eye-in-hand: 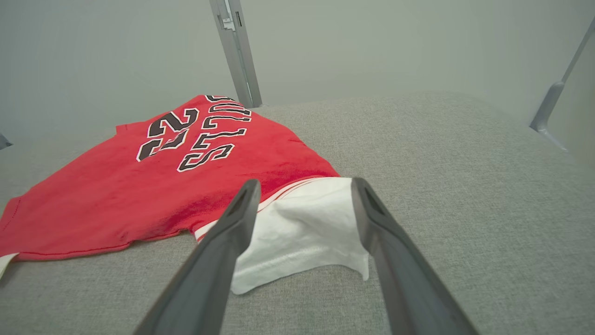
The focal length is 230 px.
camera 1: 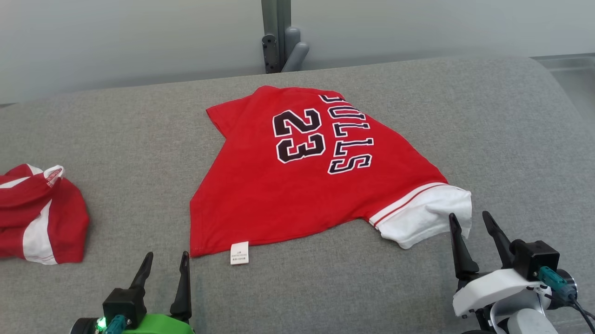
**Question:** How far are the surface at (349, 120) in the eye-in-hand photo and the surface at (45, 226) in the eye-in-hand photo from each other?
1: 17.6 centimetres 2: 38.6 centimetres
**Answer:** 2

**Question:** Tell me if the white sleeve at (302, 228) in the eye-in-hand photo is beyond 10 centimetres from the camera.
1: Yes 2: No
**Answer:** 1

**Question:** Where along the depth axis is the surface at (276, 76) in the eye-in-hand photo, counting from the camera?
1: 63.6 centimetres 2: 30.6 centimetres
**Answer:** 1

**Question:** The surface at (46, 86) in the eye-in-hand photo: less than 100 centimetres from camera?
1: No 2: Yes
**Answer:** 2

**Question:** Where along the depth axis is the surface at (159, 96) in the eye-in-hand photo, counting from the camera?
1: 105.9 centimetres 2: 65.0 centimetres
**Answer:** 2

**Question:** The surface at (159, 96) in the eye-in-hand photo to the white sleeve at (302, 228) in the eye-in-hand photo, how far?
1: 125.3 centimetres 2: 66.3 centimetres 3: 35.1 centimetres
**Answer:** 2

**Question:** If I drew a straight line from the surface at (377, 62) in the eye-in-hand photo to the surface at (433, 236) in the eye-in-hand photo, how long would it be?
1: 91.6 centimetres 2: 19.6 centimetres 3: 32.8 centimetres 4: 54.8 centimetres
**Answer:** 4

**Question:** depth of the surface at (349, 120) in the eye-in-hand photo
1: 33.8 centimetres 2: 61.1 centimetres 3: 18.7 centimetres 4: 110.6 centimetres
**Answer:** 1

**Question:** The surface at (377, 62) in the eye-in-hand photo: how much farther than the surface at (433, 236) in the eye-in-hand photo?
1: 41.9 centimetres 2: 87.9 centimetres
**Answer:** 1

